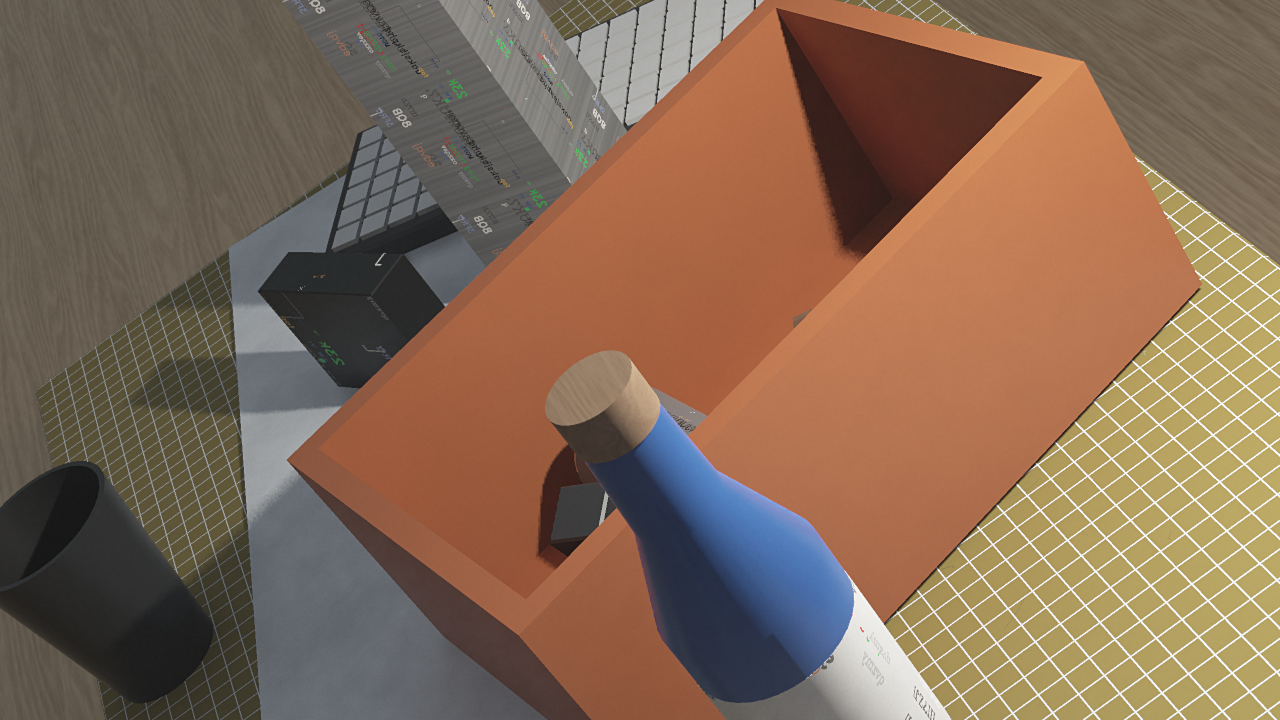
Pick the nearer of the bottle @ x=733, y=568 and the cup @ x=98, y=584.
The bottle.
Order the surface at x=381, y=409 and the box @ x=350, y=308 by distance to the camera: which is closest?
The surface at x=381, y=409.
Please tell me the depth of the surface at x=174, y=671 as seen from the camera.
112 cm.
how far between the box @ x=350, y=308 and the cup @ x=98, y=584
18 cm.
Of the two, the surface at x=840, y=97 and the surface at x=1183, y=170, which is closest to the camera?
The surface at x=840, y=97.
